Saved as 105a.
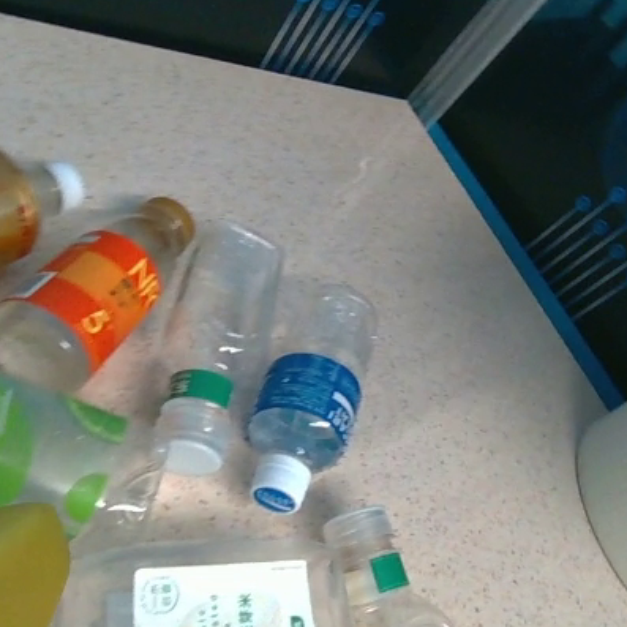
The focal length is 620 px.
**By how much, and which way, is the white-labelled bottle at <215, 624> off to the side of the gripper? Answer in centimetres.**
6.7 centimeters left

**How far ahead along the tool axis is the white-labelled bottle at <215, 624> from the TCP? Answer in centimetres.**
10.9 centimeters

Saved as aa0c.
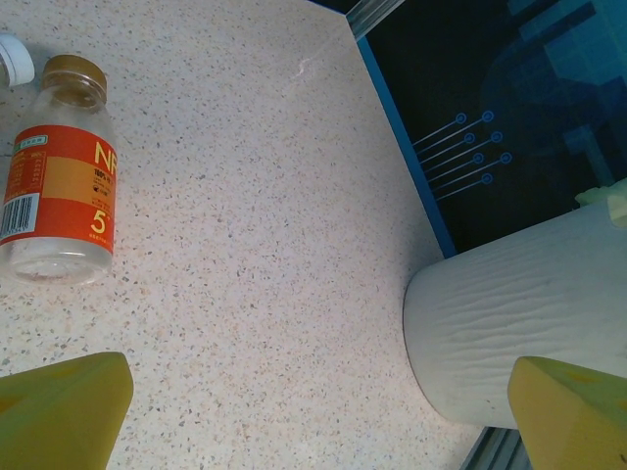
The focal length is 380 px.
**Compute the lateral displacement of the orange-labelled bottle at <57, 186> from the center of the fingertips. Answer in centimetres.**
15.0 centimeters left

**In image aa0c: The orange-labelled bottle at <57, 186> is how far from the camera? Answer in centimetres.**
21.5 centimeters

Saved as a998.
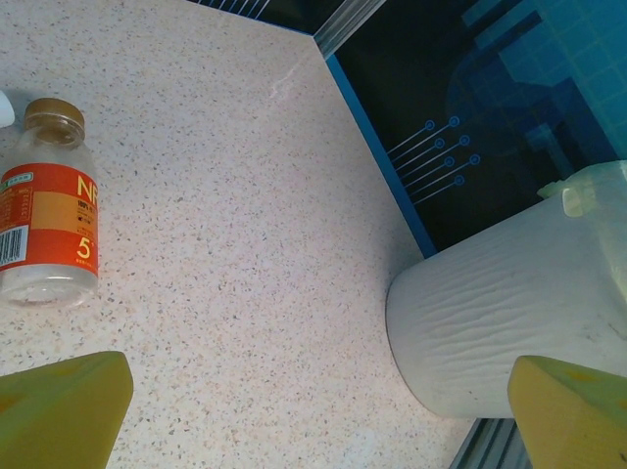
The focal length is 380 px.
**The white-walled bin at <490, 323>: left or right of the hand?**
right

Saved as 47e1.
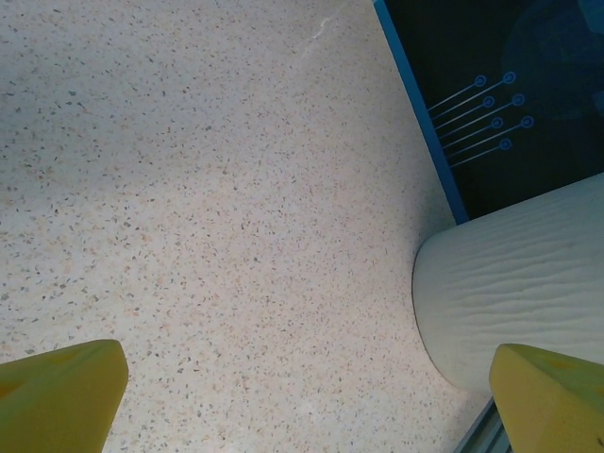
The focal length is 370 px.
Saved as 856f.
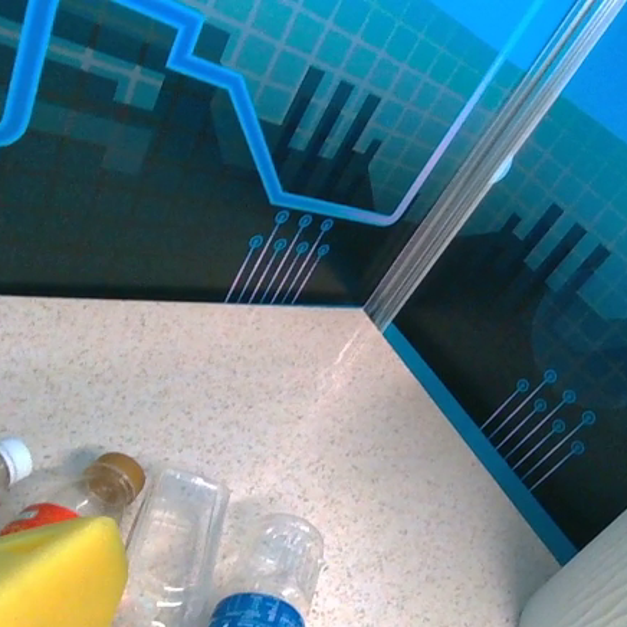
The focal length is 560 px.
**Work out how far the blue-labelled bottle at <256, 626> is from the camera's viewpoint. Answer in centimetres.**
35.2 centimeters

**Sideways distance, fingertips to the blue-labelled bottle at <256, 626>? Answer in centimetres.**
9.0 centimeters left

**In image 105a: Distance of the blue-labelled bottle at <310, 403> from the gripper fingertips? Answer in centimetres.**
26.8 centimeters

